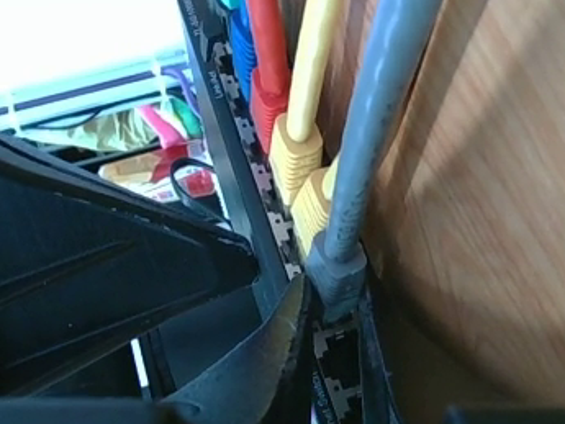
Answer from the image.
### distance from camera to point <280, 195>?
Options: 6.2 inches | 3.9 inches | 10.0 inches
6.2 inches

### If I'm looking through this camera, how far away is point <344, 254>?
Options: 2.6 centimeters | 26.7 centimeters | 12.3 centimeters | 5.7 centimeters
12.3 centimeters

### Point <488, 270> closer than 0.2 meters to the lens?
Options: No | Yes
Yes

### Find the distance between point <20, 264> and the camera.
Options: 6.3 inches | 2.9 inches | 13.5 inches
6.3 inches

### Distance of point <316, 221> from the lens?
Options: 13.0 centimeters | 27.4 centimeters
13.0 centimeters

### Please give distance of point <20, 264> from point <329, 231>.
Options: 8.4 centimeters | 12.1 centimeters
8.4 centimeters

